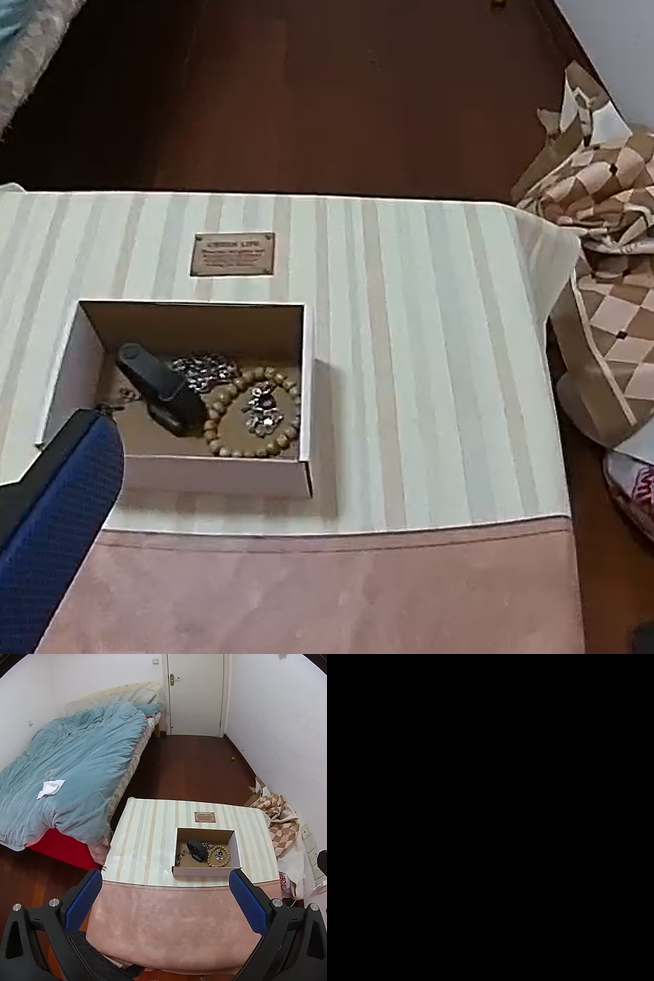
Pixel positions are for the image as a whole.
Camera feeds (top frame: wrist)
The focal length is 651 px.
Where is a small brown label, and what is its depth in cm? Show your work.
Pixel: (235, 253)
Edge pixels: (191, 256), (275, 253)
Size in the image = √((275 − 191)² + (256 − 253)²) = 84 px
Real size ≈ 7.7 cm
Distance from the camera = focal length × real size ÷ size in the image = 651 × 7.7 ÷ 84 = 59.7 cm
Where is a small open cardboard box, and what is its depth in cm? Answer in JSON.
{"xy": [59, 390], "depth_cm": 39.7}
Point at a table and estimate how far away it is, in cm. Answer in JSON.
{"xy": [427, 306], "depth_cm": 54.3}
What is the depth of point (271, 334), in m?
0.474
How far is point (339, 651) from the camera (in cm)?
35.2
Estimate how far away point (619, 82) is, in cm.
135.3
